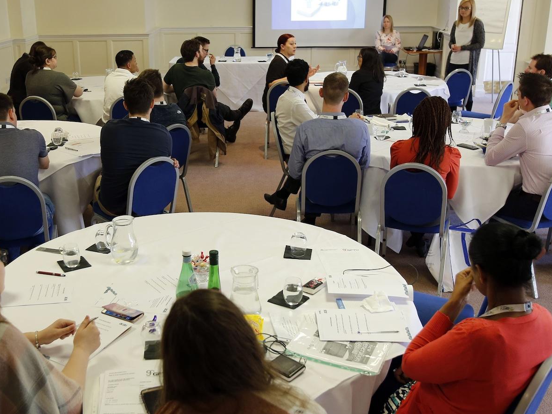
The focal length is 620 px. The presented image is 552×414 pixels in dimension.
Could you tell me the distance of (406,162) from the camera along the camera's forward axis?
12.9 feet

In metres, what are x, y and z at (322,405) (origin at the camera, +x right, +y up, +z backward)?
(0.13, -0.59, -1.89)

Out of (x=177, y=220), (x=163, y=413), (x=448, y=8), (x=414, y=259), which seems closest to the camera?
(x=163, y=413)

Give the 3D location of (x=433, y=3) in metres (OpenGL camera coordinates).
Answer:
(2.97, 3.87, -11.97)

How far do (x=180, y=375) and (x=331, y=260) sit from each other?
5.12 ft

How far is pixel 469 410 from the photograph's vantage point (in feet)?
6.14

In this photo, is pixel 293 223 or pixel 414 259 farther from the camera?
pixel 414 259

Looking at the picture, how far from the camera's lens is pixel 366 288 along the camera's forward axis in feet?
8.17

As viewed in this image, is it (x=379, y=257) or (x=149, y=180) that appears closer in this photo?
(x=379, y=257)

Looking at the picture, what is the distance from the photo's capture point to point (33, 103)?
594cm

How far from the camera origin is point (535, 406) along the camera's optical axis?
6.15ft

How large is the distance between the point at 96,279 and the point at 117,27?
933cm

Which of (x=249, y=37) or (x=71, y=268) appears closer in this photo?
(x=71, y=268)

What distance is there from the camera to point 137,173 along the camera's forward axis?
3.74 meters

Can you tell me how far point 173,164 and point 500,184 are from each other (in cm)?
220

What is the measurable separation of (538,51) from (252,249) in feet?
21.5

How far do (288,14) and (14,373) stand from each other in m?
11.2

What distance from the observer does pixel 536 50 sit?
8.08 meters

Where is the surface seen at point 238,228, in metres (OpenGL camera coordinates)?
(-0.19, -0.11, -3.07)

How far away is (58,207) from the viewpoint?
4.35 m

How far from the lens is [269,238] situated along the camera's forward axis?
2.97 metres

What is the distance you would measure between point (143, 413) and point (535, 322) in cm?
115

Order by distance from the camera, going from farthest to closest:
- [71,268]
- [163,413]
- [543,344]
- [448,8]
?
[448,8], [71,268], [543,344], [163,413]
